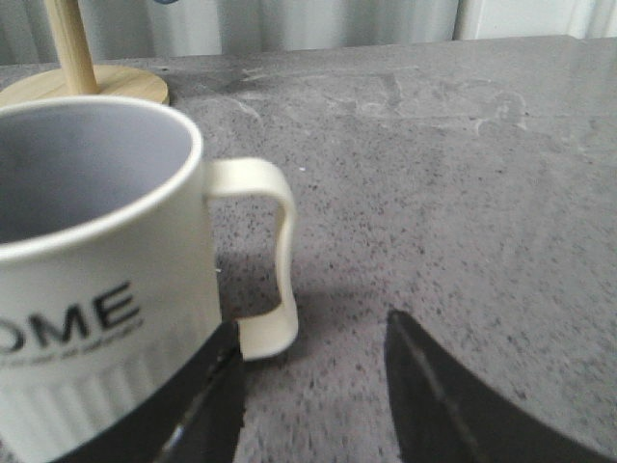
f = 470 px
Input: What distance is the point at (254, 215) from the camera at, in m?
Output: 0.270 metres
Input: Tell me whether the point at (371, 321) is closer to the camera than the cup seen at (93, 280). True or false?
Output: False
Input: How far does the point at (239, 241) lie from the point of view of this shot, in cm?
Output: 25.1 centimetres
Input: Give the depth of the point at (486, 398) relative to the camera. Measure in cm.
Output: 7.5 centimetres
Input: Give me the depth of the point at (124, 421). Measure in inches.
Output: 2.9 inches
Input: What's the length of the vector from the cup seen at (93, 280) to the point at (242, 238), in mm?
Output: 150 millimetres
